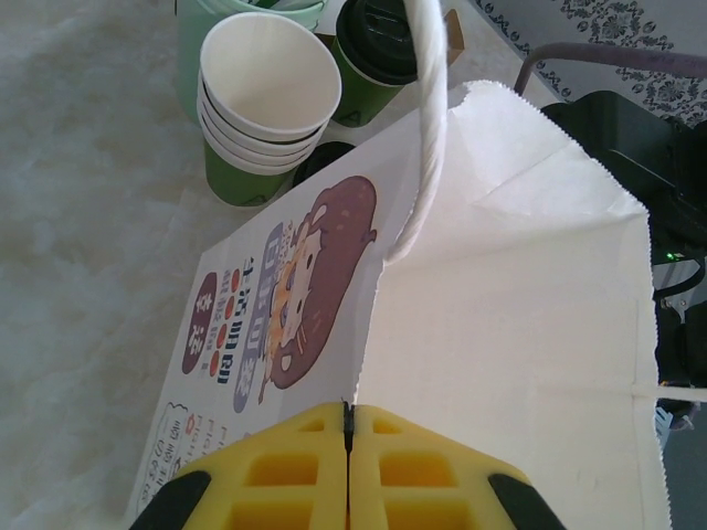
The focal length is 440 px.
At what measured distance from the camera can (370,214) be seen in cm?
12.4

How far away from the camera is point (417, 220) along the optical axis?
4.06 inches

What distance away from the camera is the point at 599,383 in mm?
200

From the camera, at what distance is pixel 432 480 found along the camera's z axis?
0.235 ft

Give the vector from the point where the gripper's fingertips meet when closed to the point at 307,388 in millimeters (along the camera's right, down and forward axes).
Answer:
(-11, -2, 25)

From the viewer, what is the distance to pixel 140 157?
383 millimetres

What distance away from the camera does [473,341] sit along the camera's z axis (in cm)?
21.2

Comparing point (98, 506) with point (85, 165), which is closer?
point (98, 506)

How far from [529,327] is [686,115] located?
0.60 m

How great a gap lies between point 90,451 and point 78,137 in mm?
255

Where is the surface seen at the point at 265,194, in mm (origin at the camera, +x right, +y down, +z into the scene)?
(-70, -64, 378)

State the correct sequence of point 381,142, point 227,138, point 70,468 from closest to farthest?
point 381,142
point 227,138
point 70,468

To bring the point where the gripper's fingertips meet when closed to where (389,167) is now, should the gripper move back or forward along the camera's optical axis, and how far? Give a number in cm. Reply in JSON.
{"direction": "forward", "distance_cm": 3.1}

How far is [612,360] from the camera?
19.9 cm

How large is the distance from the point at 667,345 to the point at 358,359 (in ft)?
1.65

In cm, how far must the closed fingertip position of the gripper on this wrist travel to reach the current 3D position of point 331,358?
2.3

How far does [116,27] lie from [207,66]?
224mm

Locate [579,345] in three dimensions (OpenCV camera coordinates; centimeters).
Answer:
(11.1, 3.7, 20.6)

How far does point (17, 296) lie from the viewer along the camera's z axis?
1.059 feet

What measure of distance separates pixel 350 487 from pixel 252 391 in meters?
0.10

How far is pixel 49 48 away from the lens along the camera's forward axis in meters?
0.38

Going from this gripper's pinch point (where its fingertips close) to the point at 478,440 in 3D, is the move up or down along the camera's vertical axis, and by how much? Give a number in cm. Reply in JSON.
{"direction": "down", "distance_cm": 4.5}

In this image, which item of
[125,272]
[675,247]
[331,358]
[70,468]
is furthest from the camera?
[125,272]

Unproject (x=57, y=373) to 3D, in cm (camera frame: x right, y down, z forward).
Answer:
(-21.4, 7.8, 31.9)

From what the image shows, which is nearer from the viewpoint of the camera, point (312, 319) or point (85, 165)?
point (312, 319)

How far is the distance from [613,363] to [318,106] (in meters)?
0.23

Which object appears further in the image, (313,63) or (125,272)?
(125,272)
